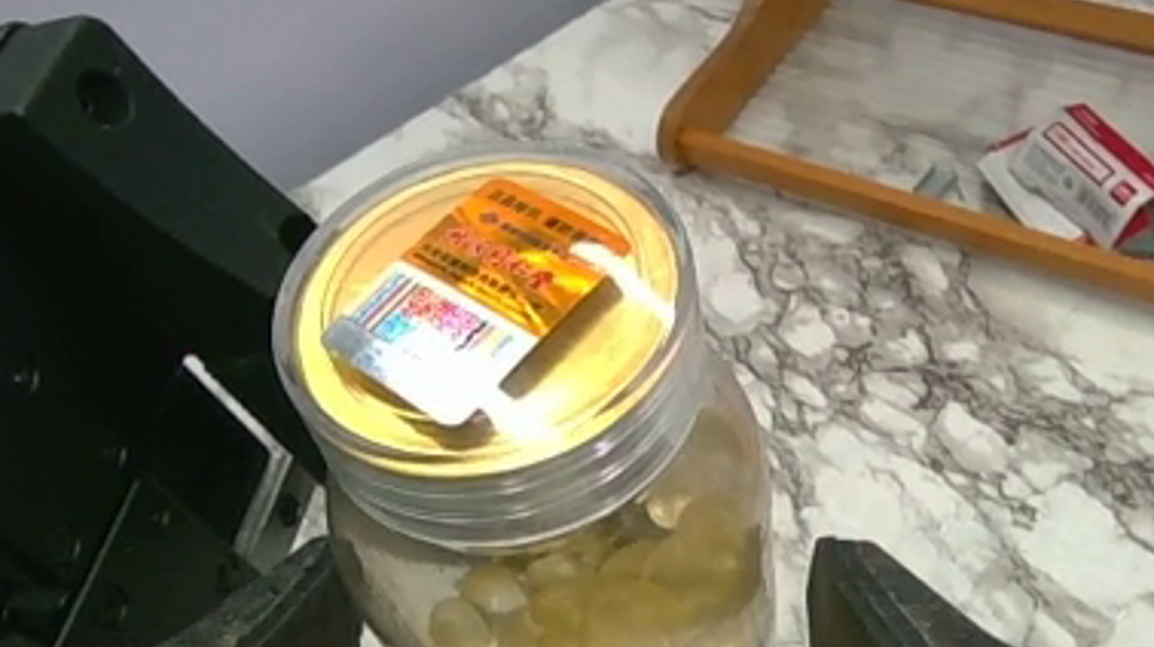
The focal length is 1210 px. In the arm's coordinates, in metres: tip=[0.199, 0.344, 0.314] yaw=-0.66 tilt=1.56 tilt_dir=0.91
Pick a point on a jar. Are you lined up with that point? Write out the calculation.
Jar: at (554, 553)
Spot straight below the gripper: (588, 562)
Offset right in the image ≈ 0.003 m
Offset up in the image ≈ -0.018 m
Image right, in the arm's axes = (cos(yaw), sin(yaw)) = (cos(-0.66), sin(-0.66)) = (0.790, -0.613)
Image up, in the arm's axes = (-sin(yaw), cos(yaw)) = (0.613, 0.790)
Move = offset right * image right + offset up * image up = 0.003 * (0.790, -0.613) + (-0.018) * (0.613, 0.790) = (-0.009, -0.016) m
Goal = tip + move = (0.199, 0.344) + (-0.009, -0.016) = (0.190, 0.328) m
Distance to move = sqrt((-0.009)^2 + (-0.016)^2) = 0.018 m
Lined up (within 0.02 m)? 0.018 < 0.02, so yes
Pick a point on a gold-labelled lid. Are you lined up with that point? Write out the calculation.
Gold-labelled lid: at (581, 379)
Spot straight below the gripper: (588, 562)
Offset right in the image ≈ 0.008 m
Offset up in the image ≈ -0.012 m, after correcting for the viewing angle (in raw pixels, the point is above the landing spot)
Image right, in the arm's axes = (cos(yaw), sin(yaw)) = (cos(-0.66), sin(-0.66)) = (0.790, -0.613)
Image up, in the arm's axes = (-sin(yaw), cos(yaw)) = (0.613, 0.790)
Move = offset right * image right + offset up * image up = 0.008 * (0.790, -0.613) + (-0.012) * (0.613, 0.790) = (-0.001, -0.014) m
Goal = tip + move = (0.199, 0.344) + (-0.001, -0.014) = (0.198, 0.330) m
Distance to move = sqrt((-0.001)^2 + (-0.014)^2) = 0.014 m
Lined up (within 0.02 m)? 0.014 < 0.02, so yes
